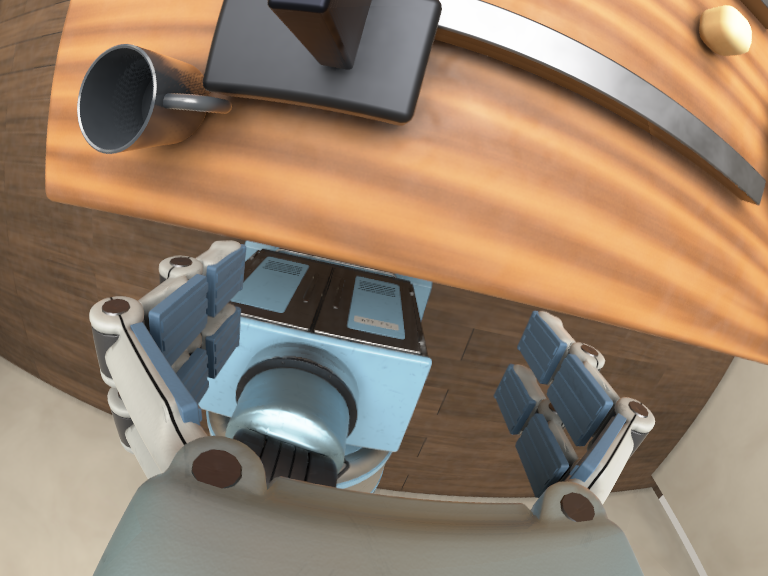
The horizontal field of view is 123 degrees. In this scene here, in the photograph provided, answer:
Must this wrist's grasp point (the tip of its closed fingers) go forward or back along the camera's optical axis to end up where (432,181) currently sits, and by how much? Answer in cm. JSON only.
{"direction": "forward", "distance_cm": 14.1}

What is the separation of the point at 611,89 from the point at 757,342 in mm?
542

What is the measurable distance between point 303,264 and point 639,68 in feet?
2.384

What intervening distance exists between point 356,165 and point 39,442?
207.4 cm

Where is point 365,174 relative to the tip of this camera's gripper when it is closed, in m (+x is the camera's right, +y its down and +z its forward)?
(-0.015, -0.111, 0.138)

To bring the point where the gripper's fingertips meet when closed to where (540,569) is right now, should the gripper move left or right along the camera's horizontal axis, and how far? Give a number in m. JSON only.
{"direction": "right", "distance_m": 0.023}

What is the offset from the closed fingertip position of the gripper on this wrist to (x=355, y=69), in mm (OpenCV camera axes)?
(-18, -163, 61)

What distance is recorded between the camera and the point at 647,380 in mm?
1363

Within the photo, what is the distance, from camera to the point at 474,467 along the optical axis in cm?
154.0

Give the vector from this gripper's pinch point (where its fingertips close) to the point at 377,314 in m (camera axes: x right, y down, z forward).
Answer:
(-0.011, 0.032, 0.516)

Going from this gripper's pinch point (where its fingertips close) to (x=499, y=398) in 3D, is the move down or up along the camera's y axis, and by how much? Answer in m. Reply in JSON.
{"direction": "down", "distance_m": 0.034}

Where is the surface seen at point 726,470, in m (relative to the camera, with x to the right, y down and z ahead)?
(1.918, 1.022, 1.158)

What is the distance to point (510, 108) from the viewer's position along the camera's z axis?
0.262 metres

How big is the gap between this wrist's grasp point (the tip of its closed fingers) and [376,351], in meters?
0.413

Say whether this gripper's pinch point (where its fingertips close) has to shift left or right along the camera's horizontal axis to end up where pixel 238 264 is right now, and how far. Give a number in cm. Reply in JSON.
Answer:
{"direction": "left", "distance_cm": 5.4}

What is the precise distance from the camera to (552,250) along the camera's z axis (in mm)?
312

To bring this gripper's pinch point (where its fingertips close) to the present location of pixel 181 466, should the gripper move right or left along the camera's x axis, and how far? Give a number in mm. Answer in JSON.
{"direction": "left", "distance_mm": 29}

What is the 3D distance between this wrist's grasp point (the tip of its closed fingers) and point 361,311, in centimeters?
51.4

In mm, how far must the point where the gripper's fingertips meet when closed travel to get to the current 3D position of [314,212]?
181

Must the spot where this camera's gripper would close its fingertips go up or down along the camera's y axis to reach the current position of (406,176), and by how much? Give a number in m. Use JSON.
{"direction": "up", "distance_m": 0.109}
